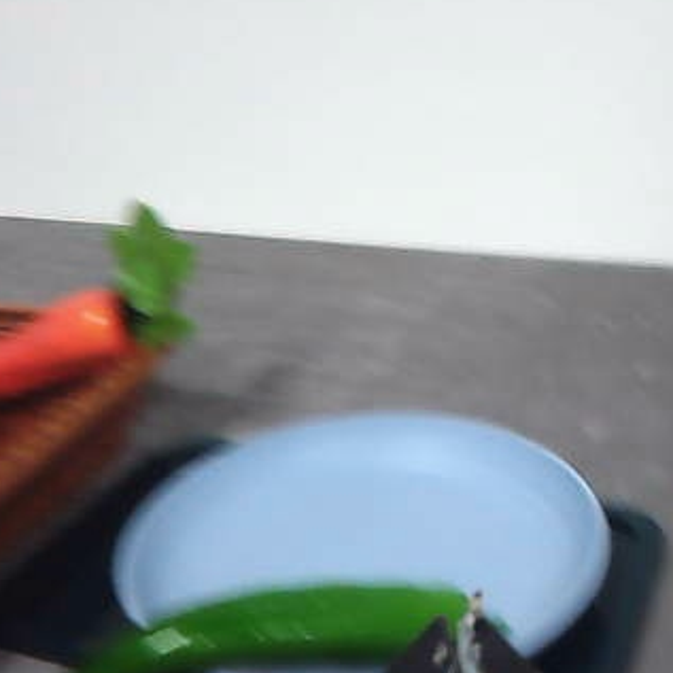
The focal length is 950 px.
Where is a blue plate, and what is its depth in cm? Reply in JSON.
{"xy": [415, 497], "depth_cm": 46.1}
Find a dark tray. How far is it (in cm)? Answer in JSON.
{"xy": [52, 610], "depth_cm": 40.6}
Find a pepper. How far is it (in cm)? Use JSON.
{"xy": [325, 620], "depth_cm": 33.4}
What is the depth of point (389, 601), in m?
0.347
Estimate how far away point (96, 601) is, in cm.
41.0
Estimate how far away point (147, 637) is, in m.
0.323
